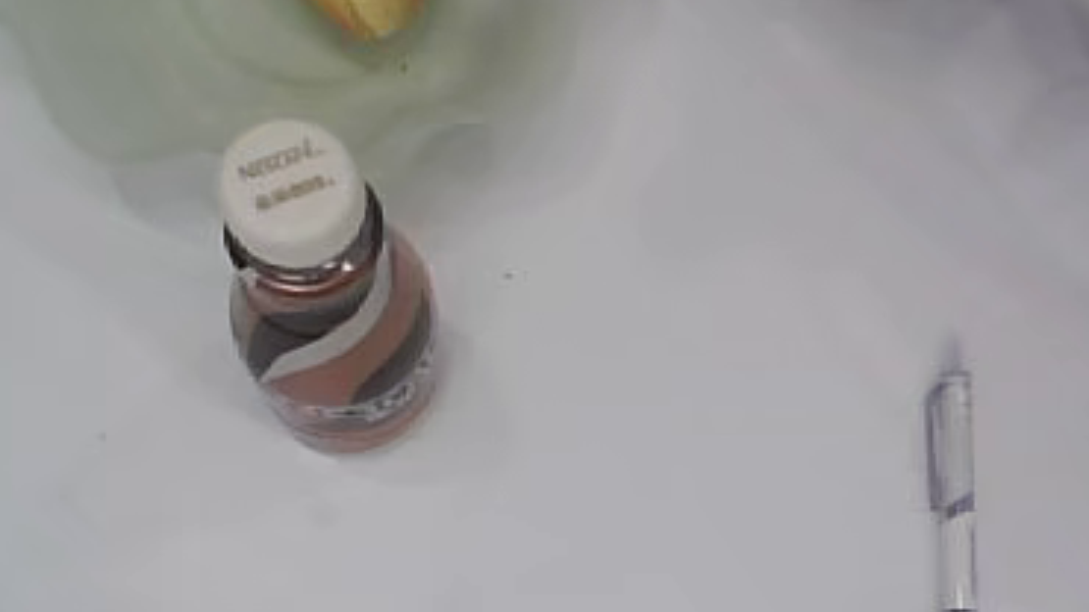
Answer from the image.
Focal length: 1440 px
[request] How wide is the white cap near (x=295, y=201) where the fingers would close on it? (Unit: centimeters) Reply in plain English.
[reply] A gripper closing on the white cap near (x=295, y=201) needs an opening of about 3.2 centimeters.
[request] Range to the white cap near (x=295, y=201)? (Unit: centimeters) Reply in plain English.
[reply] From the viewpoint of this photo, the white cap near (x=295, y=201) is 33.0 centimeters away.
